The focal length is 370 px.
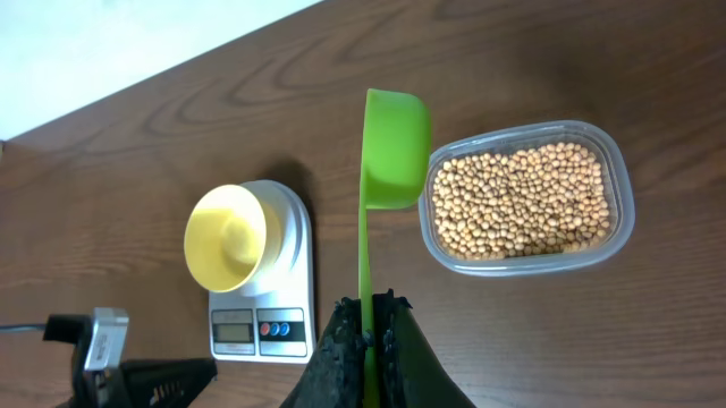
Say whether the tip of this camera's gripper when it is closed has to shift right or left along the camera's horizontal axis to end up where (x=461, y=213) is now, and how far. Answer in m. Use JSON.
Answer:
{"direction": "right", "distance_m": 0.089}

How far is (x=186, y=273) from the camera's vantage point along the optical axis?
536 millimetres

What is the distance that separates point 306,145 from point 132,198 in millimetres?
354

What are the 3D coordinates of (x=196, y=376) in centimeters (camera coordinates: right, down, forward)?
(-15.8, 17.1, 35.6)

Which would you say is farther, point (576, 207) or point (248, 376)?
point (248, 376)

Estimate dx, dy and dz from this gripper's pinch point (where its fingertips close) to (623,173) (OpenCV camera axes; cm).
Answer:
(19.4, -5.5, 17.3)

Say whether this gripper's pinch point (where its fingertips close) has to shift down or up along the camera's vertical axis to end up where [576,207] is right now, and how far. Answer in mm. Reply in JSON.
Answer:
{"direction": "up", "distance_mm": 30}

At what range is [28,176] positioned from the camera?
79.4 centimetres

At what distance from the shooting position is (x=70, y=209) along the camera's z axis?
2.297 ft

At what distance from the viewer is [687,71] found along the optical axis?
0.327 metres

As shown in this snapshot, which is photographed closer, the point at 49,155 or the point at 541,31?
the point at 541,31

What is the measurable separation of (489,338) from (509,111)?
0.759 ft

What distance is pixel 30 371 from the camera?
25.65 inches

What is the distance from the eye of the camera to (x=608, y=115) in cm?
34.6

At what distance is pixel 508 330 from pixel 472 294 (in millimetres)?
46

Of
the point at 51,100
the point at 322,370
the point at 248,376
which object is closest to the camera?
the point at 322,370

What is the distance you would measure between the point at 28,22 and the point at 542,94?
71.1 cm

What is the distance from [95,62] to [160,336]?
0.477m

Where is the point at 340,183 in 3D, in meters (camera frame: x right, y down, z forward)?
(-0.023, -0.023, 0.456)

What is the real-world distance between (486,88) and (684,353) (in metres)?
0.294

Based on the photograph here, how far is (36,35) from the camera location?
56.3cm

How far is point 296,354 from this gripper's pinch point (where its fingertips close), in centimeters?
35.9

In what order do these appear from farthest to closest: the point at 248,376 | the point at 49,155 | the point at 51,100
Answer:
the point at 49,155, the point at 51,100, the point at 248,376

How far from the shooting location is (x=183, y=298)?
52.9cm

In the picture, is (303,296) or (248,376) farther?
(248,376)

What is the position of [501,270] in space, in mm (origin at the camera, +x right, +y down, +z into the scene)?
(114, 55, 295)

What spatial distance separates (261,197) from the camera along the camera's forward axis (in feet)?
1.455
